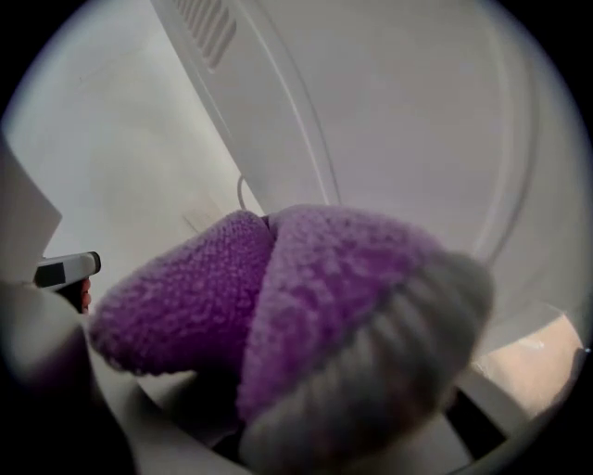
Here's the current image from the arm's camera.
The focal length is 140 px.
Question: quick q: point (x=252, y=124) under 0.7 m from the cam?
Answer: Yes.

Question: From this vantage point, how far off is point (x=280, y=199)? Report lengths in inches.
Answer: 19.0 in.

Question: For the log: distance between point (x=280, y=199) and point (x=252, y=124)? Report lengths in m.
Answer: That's roughly 0.258 m.

